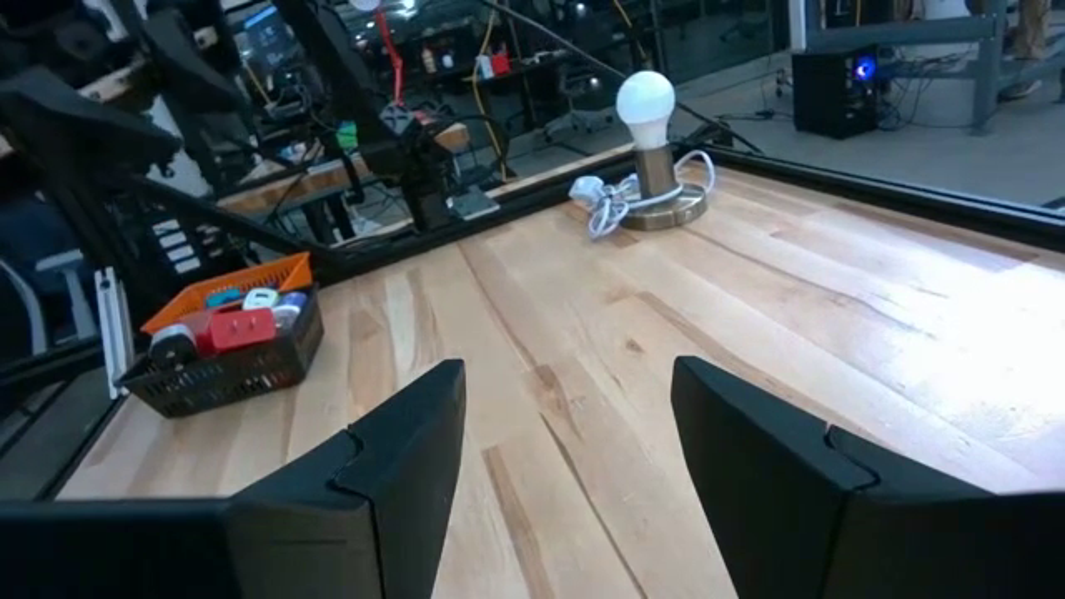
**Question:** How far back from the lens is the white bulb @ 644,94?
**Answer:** 57.4 centimetres

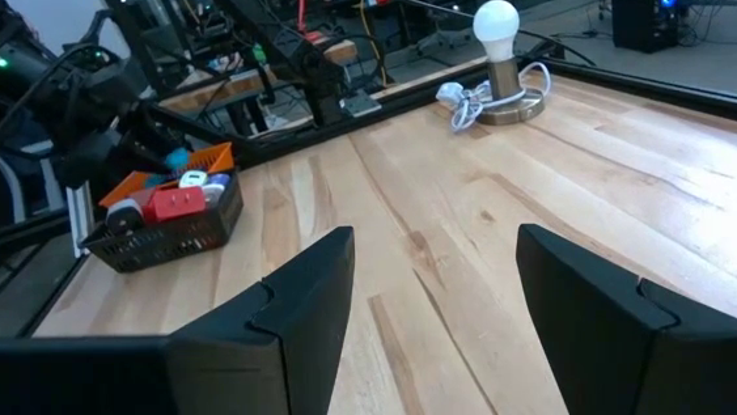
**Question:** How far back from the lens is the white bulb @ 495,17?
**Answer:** 57.3 centimetres

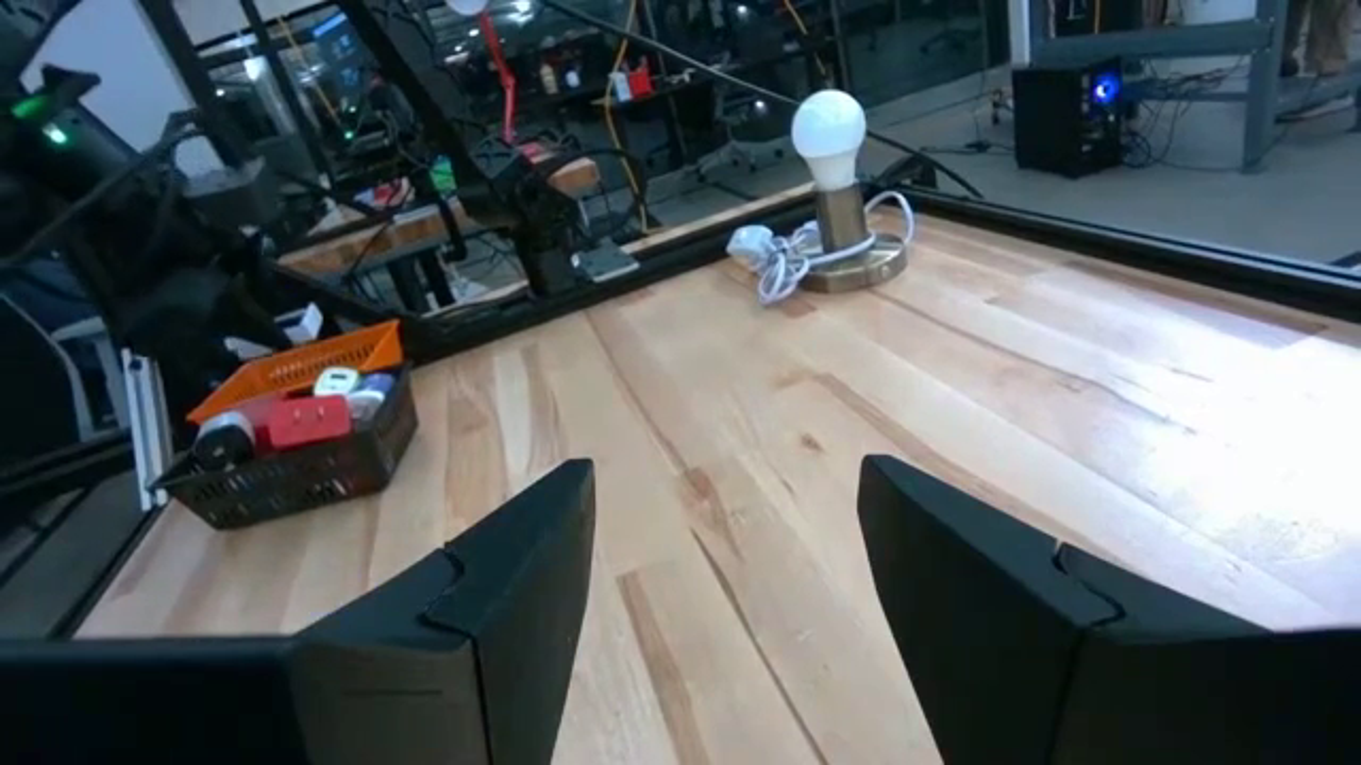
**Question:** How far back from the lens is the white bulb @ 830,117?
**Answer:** 57.3 centimetres

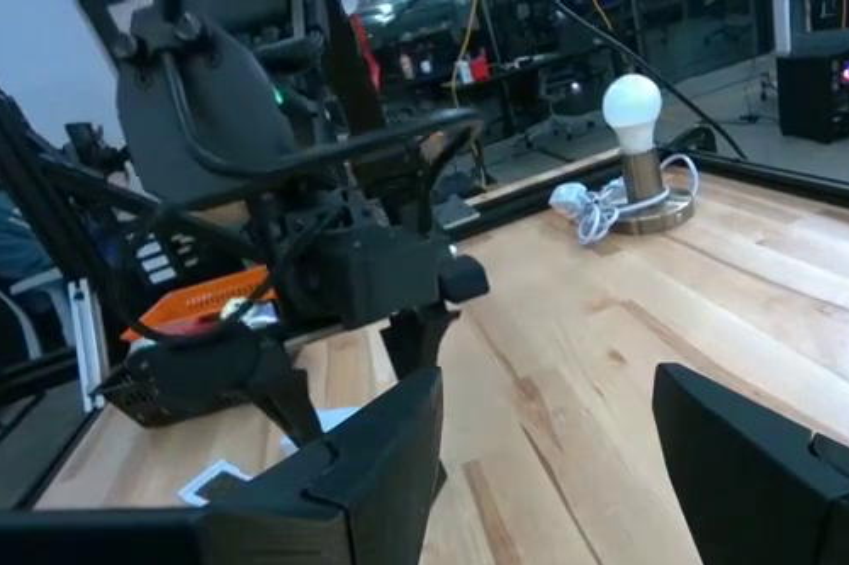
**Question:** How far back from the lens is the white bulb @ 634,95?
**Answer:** 57.5 centimetres

